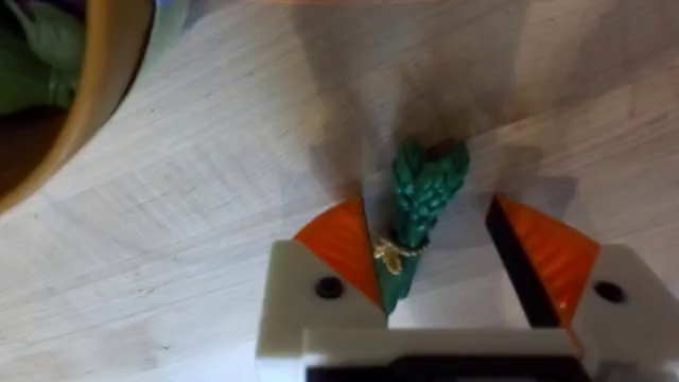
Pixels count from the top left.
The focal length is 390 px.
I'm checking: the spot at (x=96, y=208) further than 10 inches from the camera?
no
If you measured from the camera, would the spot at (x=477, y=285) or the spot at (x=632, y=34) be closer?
the spot at (x=632, y=34)
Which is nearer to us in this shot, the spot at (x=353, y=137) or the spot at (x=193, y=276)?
the spot at (x=353, y=137)
